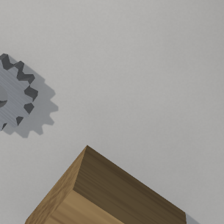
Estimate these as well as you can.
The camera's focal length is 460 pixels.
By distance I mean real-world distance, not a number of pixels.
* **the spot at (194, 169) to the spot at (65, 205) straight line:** 0.05 metres
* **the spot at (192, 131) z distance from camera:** 0.17 metres
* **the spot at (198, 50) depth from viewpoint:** 0.15 metres
